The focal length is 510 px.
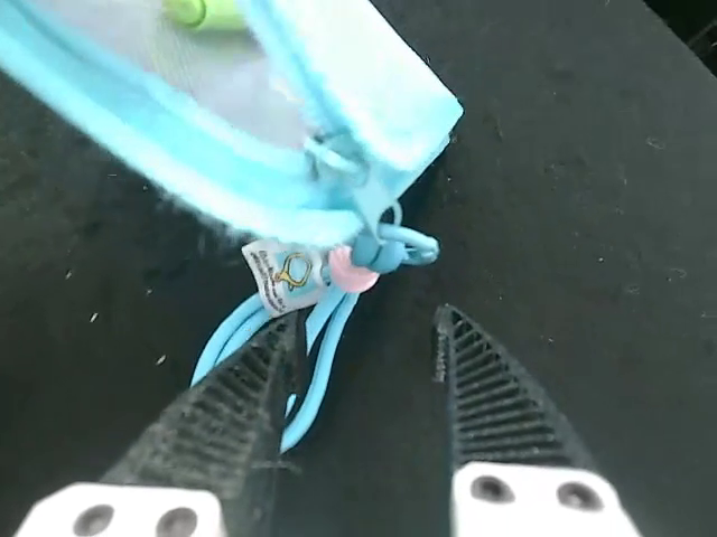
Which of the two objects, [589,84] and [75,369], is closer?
[75,369]

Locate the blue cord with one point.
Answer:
[325, 364]

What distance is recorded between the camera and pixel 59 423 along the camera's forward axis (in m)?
0.17

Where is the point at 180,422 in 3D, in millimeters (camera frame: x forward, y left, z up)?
(94, 31, -29)

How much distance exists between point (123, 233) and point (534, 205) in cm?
19.9

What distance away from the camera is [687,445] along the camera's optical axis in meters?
0.25

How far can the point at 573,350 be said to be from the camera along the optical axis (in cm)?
24.5

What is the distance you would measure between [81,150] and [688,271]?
0.31 m

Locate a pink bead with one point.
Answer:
(348, 273)

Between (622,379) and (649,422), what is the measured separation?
0.076ft

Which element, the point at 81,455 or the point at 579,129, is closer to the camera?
the point at 81,455

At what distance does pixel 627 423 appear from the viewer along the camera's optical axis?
241 millimetres

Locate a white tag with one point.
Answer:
[280, 275]

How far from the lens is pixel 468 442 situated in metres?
0.09

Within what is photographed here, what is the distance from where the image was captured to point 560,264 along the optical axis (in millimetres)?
260

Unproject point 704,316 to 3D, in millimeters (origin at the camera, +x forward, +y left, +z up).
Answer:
(280, -194, -28)

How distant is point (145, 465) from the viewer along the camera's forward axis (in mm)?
84

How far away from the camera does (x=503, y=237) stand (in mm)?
255

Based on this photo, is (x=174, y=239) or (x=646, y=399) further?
(x=646, y=399)

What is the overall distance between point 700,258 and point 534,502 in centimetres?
28.2
